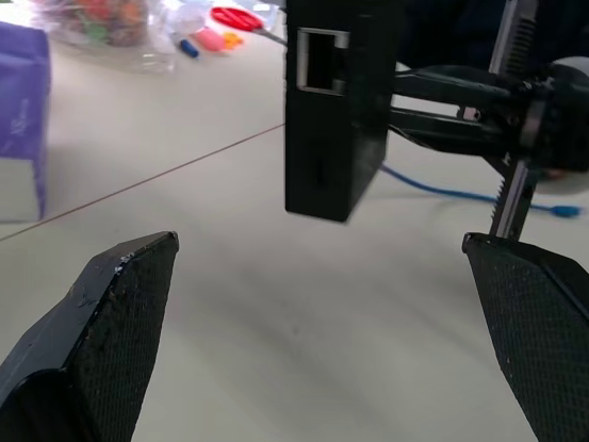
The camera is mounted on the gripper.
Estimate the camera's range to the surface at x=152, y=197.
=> 28.1 centimetres
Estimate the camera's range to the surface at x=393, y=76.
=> 15.2 centimetres
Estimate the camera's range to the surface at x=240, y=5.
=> 67.4 centimetres
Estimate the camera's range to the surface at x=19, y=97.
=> 22.5 centimetres
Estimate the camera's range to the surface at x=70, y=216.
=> 25.0 centimetres
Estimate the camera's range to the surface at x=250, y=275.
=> 25.2 centimetres
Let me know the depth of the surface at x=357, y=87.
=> 12.1 centimetres
